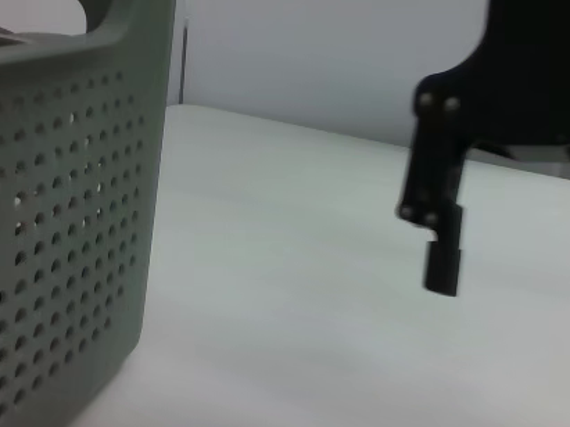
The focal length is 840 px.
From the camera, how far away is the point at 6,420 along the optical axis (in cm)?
28.3

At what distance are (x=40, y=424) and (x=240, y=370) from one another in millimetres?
109

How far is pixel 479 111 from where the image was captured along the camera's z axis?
28.8cm

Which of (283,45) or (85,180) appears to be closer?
(85,180)

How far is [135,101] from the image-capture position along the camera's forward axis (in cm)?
32.5

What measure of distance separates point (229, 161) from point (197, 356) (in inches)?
12.92

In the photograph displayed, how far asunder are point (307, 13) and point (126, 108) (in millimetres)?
548

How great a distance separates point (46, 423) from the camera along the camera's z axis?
1.021 ft

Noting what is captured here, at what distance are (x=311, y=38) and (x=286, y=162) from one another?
181 millimetres

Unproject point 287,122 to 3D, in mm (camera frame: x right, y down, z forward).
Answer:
(3, -93, 860)

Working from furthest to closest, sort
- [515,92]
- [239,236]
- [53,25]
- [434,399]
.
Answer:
1. [53,25]
2. [239,236]
3. [434,399]
4. [515,92]

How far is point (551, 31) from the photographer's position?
276 millimetres

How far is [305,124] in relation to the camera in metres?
0.868

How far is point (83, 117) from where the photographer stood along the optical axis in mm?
290

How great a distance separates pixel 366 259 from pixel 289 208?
95 mm

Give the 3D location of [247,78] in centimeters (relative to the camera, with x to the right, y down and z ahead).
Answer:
(-3.9, -14.1, 87.4)

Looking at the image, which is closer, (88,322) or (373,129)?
(88,322)

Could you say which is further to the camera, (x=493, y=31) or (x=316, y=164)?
(x=316, y=164)

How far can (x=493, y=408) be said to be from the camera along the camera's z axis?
15.29 inches

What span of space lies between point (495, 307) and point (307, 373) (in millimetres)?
147

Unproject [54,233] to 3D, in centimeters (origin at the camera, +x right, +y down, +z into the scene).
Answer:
(-7.9, 0.7, 28.8)

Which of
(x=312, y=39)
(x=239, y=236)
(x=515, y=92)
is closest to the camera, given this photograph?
(x=515, y=92)

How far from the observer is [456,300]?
0.494 meters
